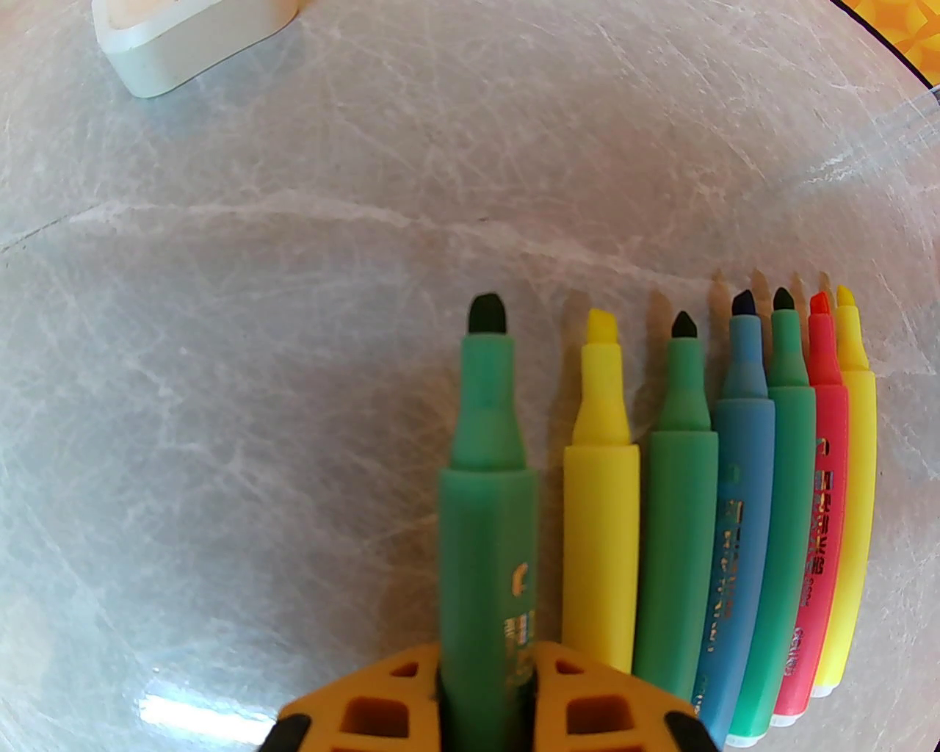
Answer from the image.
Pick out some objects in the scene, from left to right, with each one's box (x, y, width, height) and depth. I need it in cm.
yellow marker: [563, 309, 77, 364], 8.8 cm
blue marker: [693, 290, 82, 458], 9.3 cm
red marker: [772, 292, 76, 434], 10.1 cm
yellow marker: [812, 286, 66, 411], 10.1 cm

